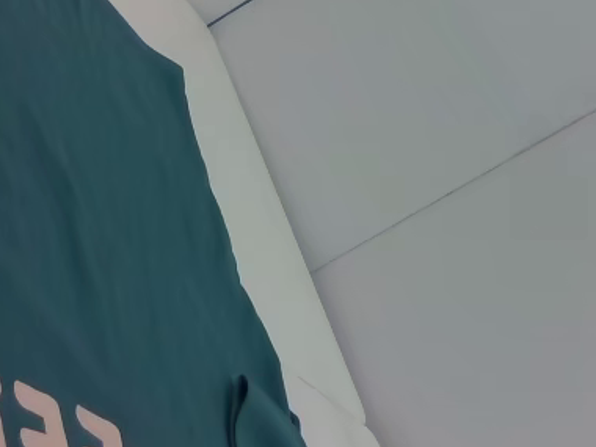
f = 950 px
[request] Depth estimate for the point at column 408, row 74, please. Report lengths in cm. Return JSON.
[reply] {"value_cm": 107.5}
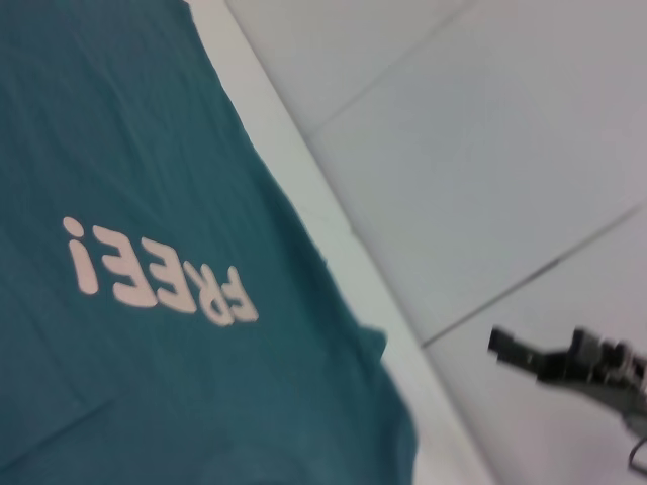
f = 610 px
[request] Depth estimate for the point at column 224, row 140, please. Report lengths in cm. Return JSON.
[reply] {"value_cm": 63.3}
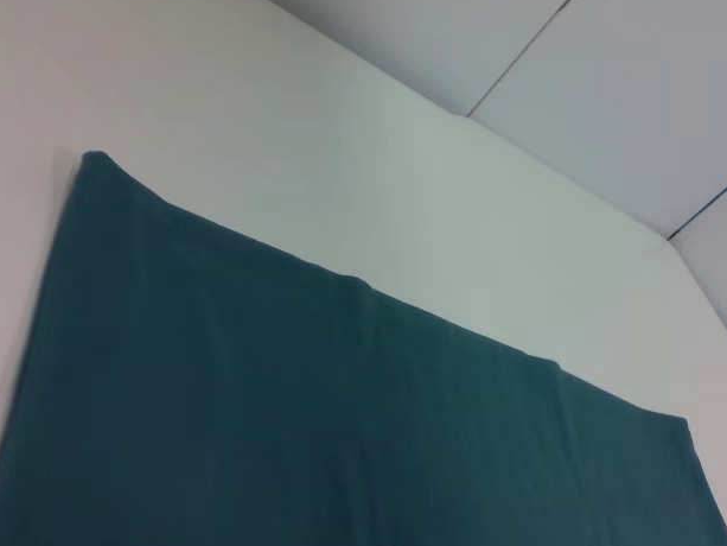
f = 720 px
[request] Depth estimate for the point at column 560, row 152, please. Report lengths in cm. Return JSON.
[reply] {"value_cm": 88.4}
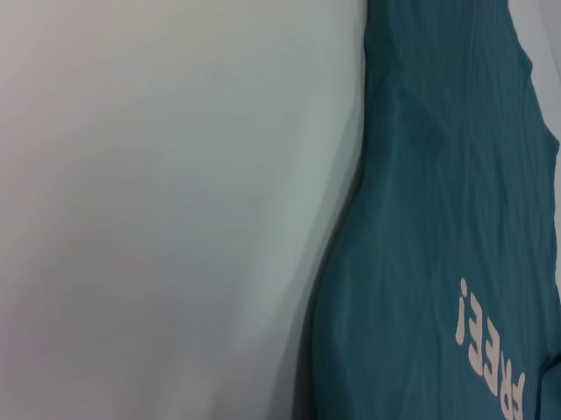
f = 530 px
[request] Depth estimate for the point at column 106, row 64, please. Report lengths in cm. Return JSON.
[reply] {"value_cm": 14.4}
